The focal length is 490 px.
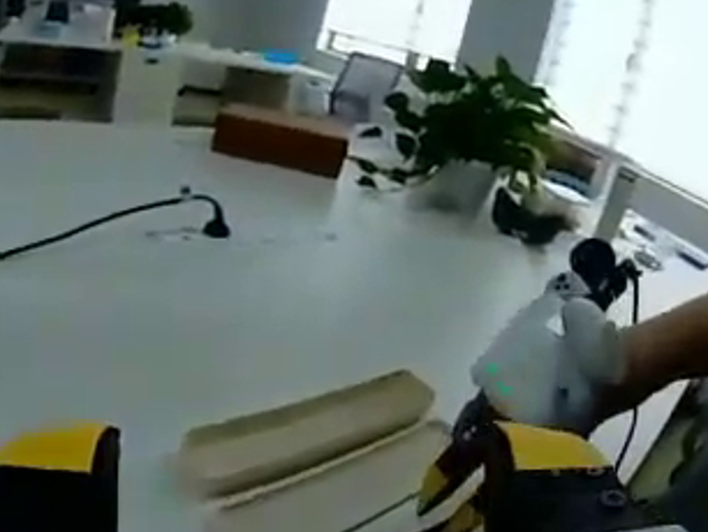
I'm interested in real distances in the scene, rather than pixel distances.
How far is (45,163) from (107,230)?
0.281 meters

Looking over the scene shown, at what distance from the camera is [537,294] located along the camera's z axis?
80.8cm

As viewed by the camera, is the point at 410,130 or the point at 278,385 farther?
the point at 410,130

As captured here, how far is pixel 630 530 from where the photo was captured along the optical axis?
66 mm

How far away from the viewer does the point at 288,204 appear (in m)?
0.874

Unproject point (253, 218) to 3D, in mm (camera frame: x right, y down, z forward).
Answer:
(-161, -75, 774)

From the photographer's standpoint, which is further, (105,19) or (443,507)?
(105,19)

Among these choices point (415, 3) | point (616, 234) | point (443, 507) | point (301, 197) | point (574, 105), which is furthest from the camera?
point (415, 3)

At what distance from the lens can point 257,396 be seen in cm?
43.0

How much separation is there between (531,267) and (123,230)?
730 millimetres

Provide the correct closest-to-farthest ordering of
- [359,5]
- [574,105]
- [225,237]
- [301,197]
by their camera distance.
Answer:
[225,237]
[301,197]
[574,105]
[359,5]

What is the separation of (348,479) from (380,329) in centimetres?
24.2

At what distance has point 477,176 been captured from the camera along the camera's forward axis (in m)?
1.084

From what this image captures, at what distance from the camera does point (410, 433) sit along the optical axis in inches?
17.21

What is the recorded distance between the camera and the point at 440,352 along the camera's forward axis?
1.884ft

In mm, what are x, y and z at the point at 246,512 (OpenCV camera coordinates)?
(-73, 179, 316)

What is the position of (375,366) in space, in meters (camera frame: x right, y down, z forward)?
(0.024, 0.108, 0.518)

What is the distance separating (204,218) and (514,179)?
2.536 feet

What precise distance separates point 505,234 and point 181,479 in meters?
0.905

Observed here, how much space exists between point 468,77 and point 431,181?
0.263 m

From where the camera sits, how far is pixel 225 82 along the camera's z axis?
13.369ft

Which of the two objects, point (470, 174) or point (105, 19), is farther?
point (105, 19)

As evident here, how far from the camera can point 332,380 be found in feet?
1.573
